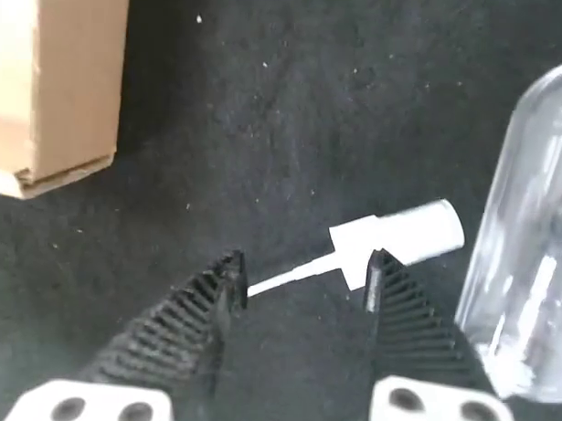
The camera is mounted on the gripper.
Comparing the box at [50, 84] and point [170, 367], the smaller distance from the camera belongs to point [170, 367].
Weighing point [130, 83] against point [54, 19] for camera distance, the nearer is point [54, 19].
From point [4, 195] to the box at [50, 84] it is 0.089 metres.
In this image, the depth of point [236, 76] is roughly 0.147 metres.
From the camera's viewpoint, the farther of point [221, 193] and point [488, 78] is point [221, 193].
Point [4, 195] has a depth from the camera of 0.174 metres.
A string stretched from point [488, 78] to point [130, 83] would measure 0.125 metres.
